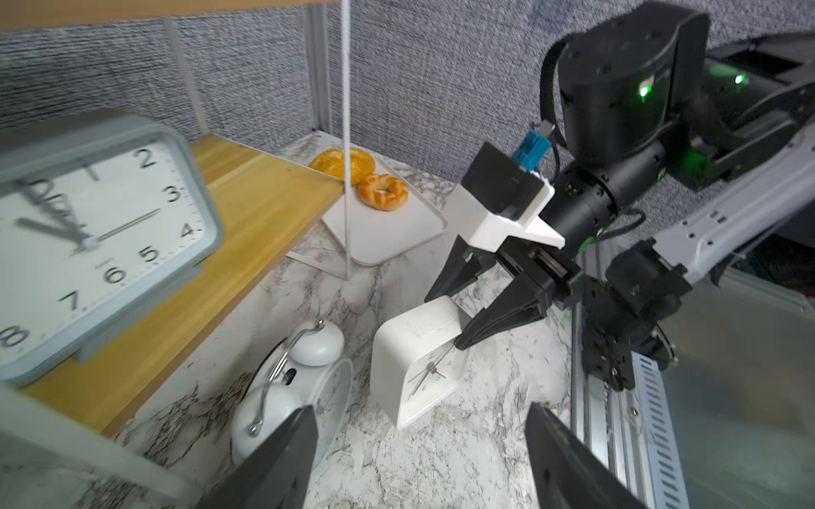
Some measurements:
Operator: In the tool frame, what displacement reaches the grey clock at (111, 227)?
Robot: left 185 millimeters, up 26 millimeters, forward 100 millimeters
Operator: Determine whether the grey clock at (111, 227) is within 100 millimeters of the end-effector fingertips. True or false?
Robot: false
